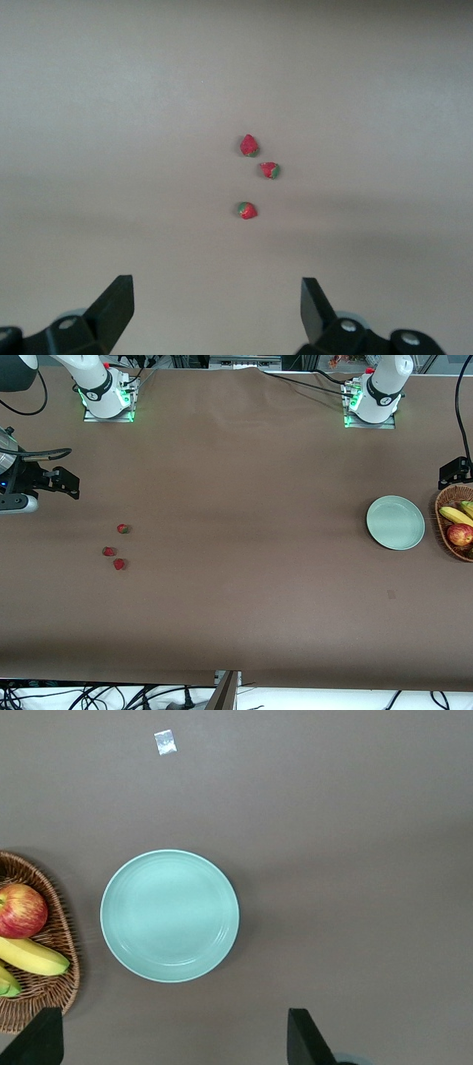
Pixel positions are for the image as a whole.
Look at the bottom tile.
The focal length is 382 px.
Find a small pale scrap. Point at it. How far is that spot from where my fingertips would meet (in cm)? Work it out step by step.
Where the fingertips would meet: at (176, 1016), depth ≈ 16.4 cm
Small pale scrap: at (165, 744), depth ≈ 52.1 cm
Forward = object depth - fingertip depth = 52.1 - 16.4 = 35.7 cm
Right of the fingertips ≈ -3.8 cm
Down from the fingertips ≈ -23.8 cm
Total distance = √(forward² + right² + down²) = √(35.7² + (-3.8)² + (-23.8)²) = 43.1 cm
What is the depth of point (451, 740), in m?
0.52
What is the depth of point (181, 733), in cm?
51.8
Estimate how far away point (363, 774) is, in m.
0.53
